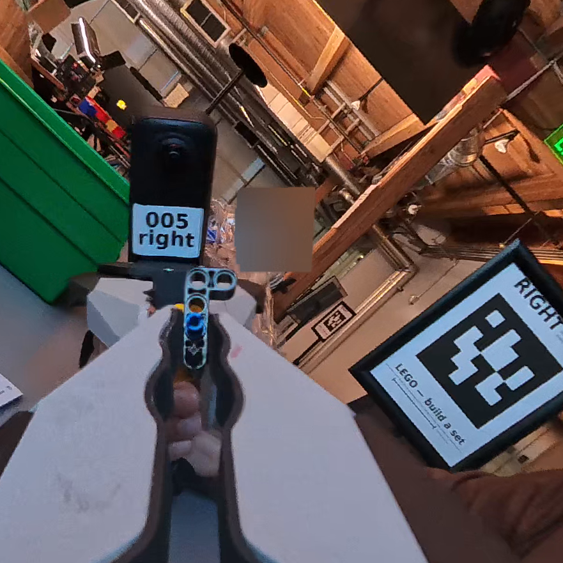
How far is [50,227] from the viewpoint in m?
0.367

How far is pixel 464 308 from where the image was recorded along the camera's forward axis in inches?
33.41

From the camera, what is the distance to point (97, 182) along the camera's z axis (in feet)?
1.198

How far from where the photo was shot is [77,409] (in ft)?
0.289

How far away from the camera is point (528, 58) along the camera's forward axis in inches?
152.37

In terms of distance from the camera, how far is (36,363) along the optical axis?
288mm

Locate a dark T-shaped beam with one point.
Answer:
(198,316)

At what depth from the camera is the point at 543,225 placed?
5161mm
